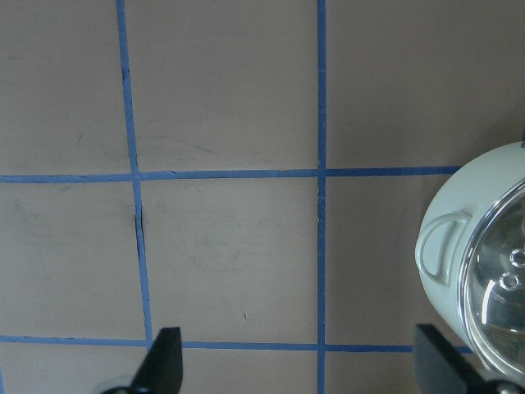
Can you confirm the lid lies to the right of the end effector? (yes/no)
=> Yes
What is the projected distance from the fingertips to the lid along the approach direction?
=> About 260mm
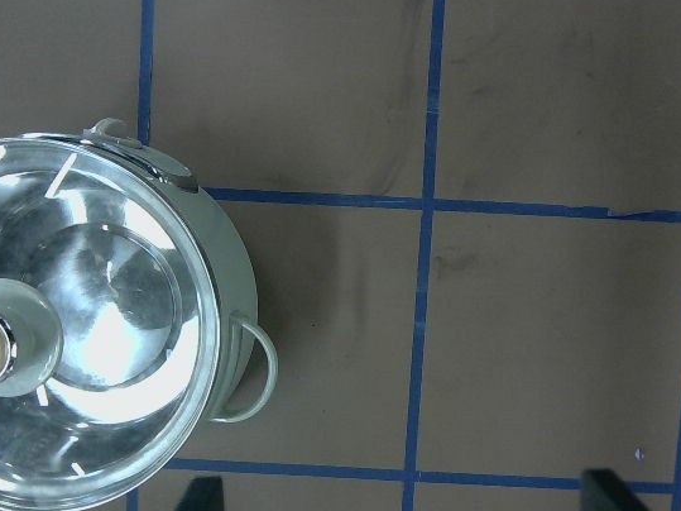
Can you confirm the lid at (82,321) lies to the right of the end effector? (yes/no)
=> No
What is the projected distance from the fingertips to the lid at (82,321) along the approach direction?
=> About 277mm
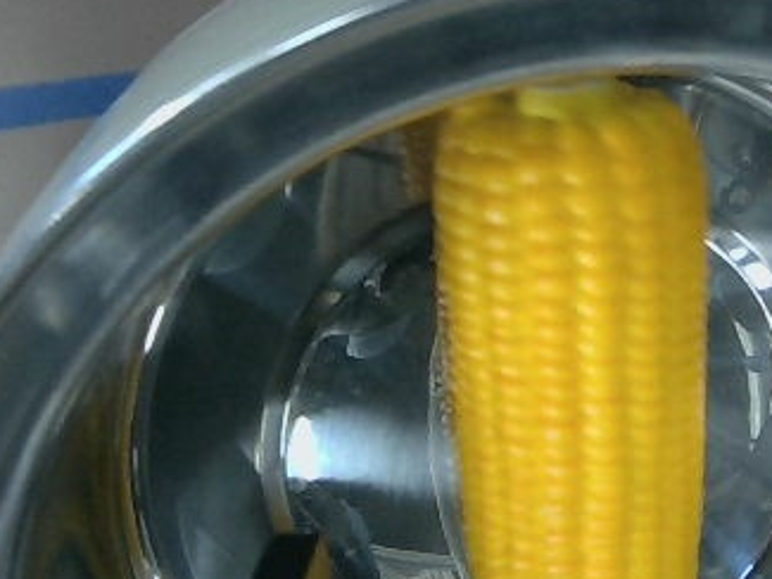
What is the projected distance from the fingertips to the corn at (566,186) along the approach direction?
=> About 29mm
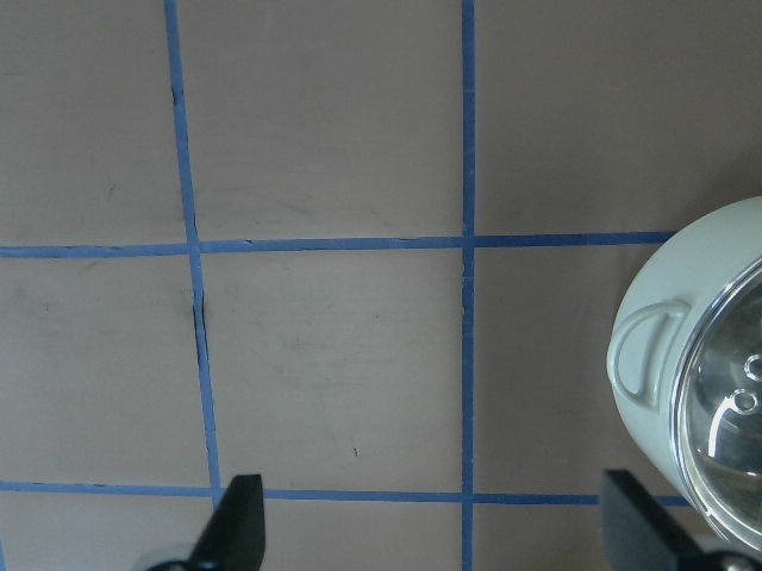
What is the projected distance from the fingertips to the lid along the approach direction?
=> About 248mm
